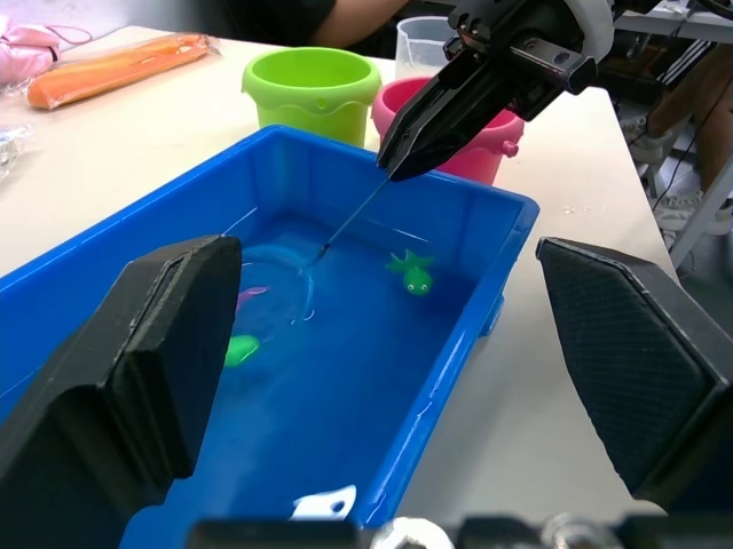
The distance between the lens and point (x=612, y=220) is 37.8 cm.
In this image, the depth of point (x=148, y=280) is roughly 6.7 cm.
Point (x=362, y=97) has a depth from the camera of 34.8 cm.
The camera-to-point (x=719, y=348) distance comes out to 5.8 cm.
